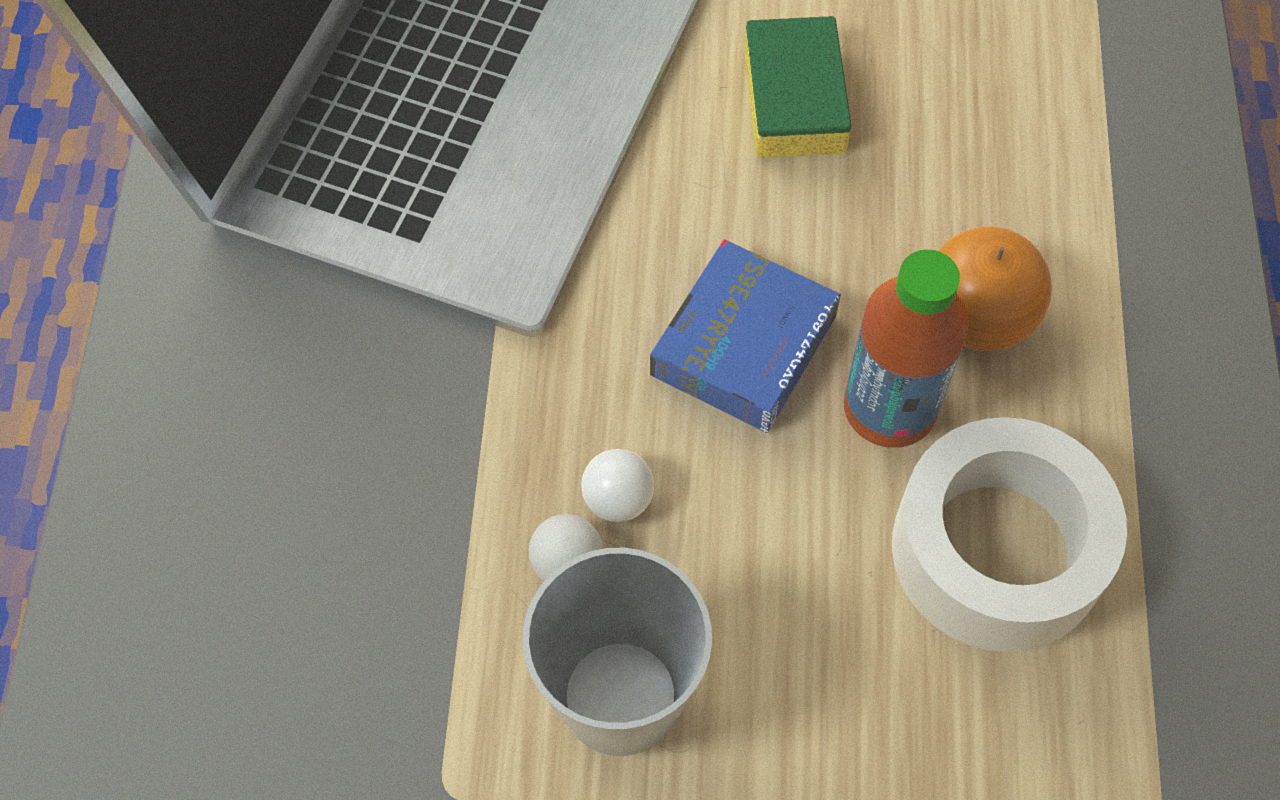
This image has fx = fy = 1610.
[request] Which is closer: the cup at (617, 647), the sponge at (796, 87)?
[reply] The cup
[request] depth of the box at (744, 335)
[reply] 91.3 cm
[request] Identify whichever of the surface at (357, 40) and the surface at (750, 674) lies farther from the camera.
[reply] The surface at (357, 40)
